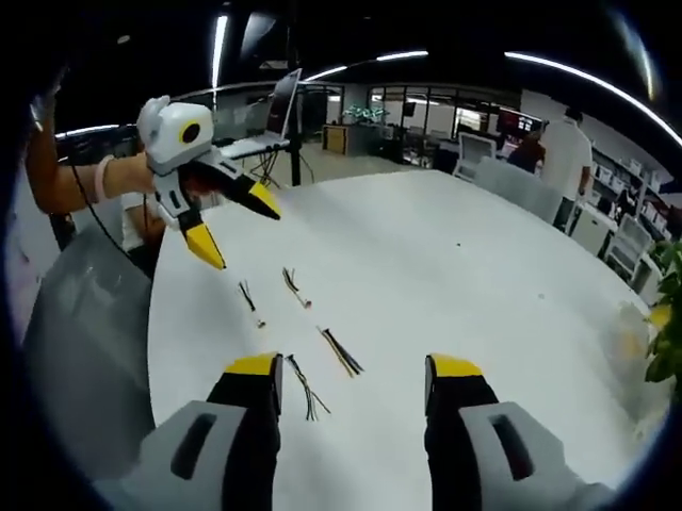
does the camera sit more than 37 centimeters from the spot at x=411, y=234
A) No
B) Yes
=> B
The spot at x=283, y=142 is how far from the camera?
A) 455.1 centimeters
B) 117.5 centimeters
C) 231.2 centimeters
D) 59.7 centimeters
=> D
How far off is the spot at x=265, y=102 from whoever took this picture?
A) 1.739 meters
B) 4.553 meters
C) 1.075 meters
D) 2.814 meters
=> B
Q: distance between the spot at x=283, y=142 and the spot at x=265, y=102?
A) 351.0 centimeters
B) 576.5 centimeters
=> B
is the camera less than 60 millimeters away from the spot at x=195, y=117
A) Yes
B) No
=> B
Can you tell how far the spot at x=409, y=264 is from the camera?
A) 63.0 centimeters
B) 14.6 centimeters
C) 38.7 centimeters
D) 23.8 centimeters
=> C
